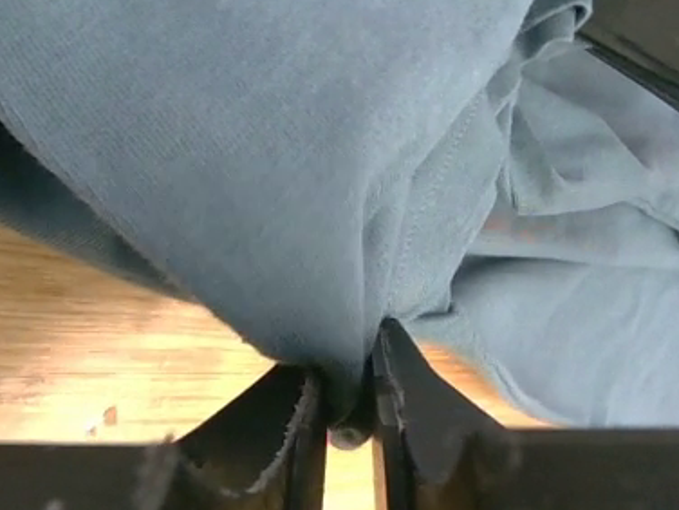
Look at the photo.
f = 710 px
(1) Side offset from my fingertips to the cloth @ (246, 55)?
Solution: 0.6 inches left
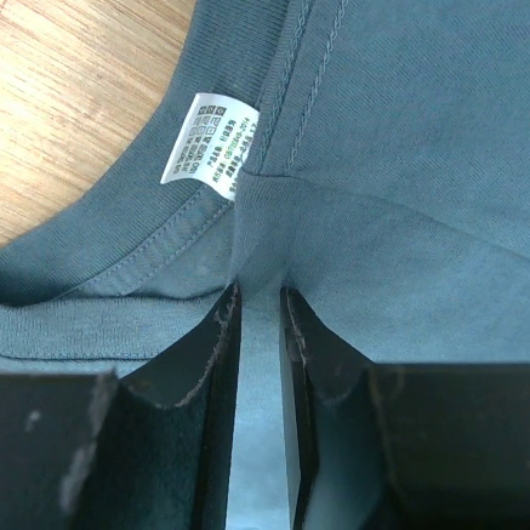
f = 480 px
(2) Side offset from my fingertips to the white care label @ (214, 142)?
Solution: 0.5 inches left
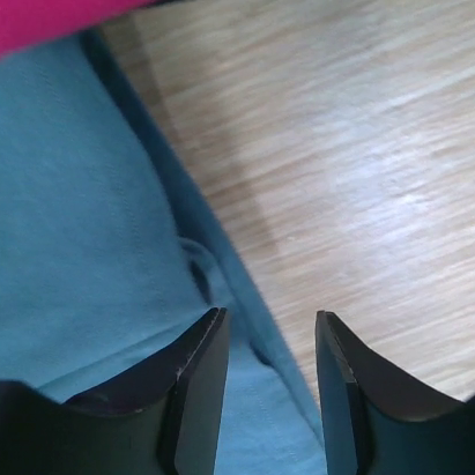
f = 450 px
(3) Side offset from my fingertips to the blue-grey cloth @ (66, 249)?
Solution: 2.8 inches left
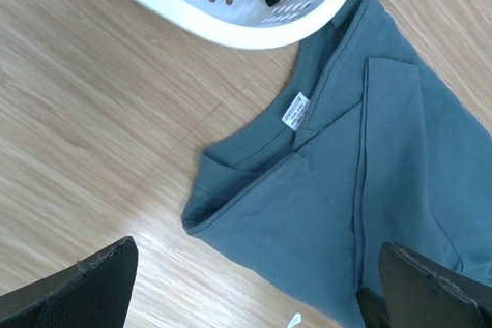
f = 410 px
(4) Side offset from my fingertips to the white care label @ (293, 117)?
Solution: 0.9 inches right
